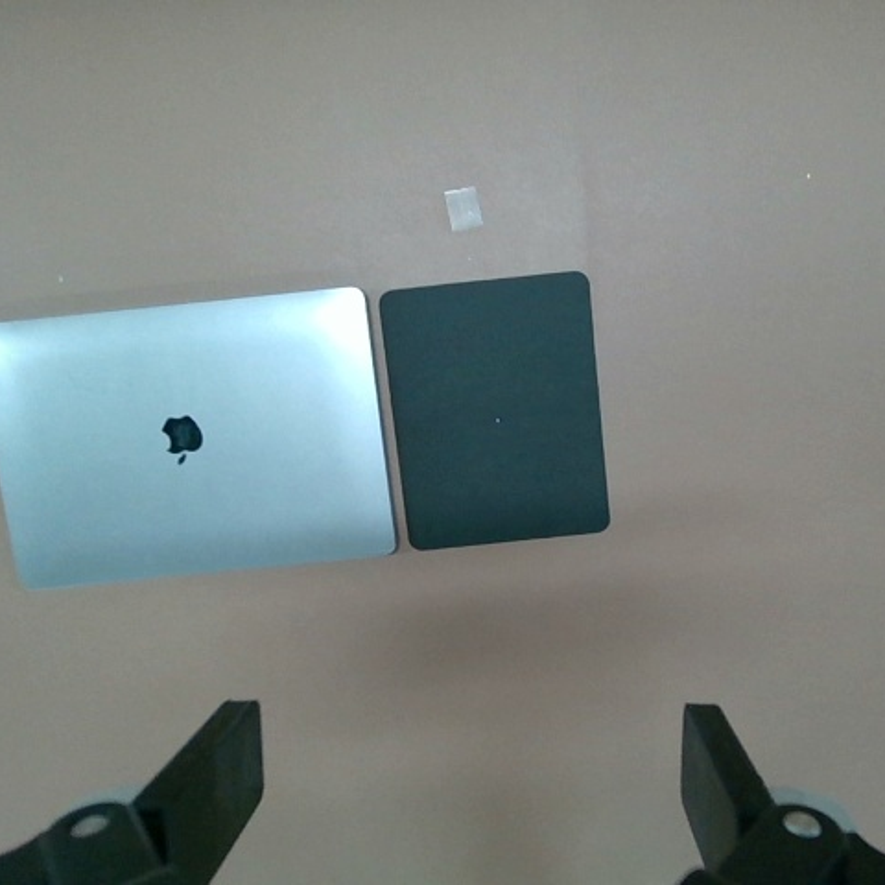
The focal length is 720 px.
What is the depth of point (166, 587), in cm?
58.2
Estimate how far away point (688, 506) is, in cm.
57.9
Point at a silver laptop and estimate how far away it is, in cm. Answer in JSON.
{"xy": [183, 437], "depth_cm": 55.7}
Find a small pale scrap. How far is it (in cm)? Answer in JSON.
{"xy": [465, 216], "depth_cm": 54.5}
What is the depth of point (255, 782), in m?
0.151
